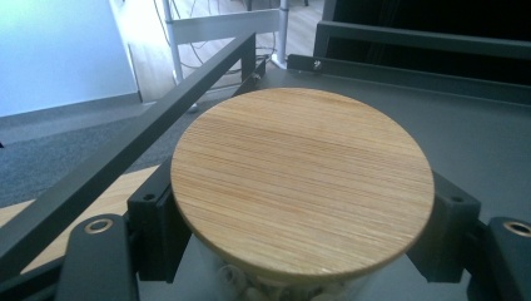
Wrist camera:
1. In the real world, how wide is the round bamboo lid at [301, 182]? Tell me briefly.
Just about 2.1 inches.
